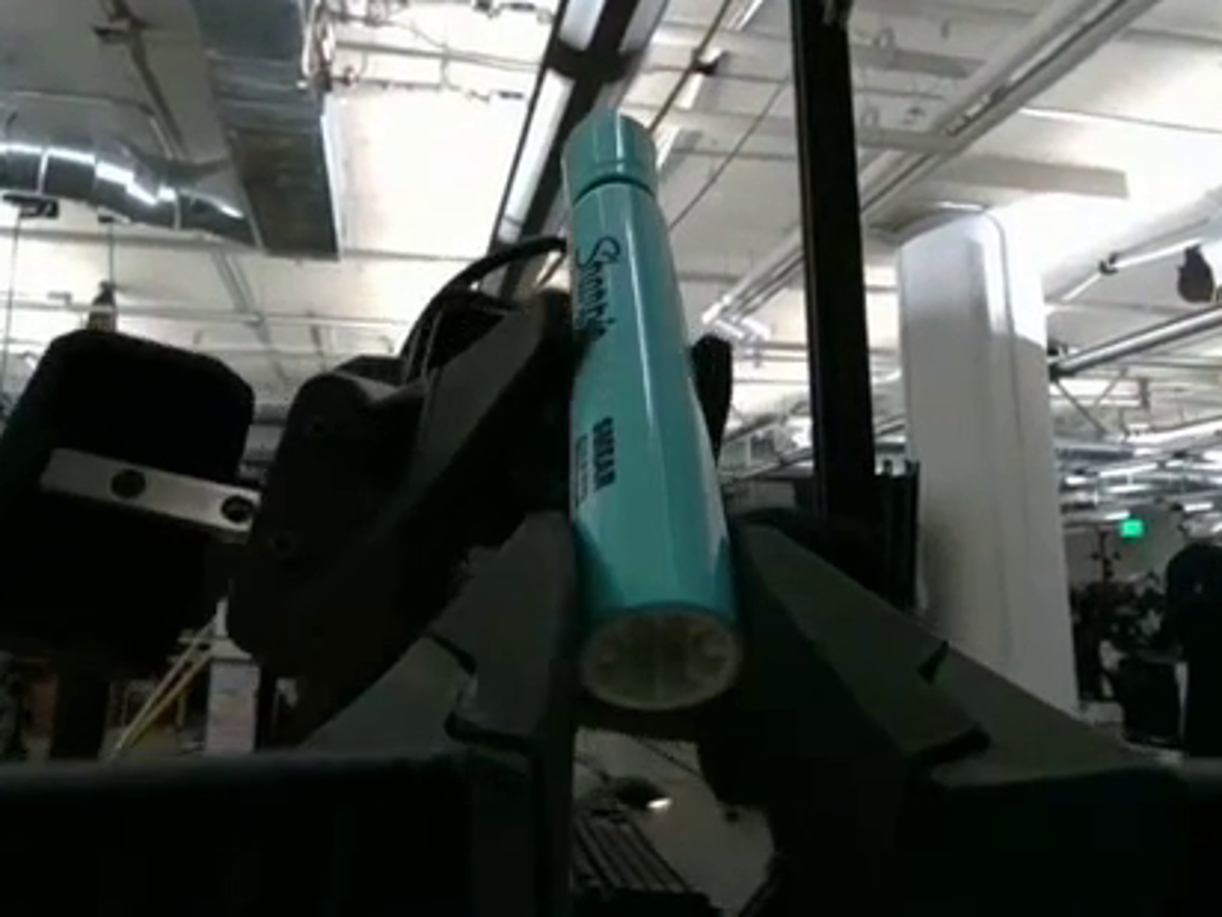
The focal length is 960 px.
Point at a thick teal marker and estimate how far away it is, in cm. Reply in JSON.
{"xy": [662, 654], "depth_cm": 9.6}
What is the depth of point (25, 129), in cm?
346.2
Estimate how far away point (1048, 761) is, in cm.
5.8
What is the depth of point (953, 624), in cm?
397.4
